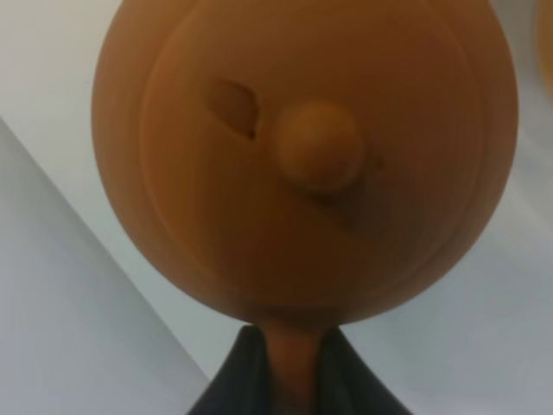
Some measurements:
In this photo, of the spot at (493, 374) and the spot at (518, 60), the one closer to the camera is the spot at (518, 60).
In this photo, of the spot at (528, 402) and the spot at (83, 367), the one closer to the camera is the spot at (528, 402).
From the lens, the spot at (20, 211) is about 33 centimetres away.
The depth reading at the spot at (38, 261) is 33 centimetres.
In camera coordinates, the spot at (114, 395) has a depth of 33 centimetres.
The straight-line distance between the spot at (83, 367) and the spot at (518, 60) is 29 centimetres.
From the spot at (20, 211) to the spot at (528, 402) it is 30 centimetres.
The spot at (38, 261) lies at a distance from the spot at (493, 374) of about 26 centimetres.
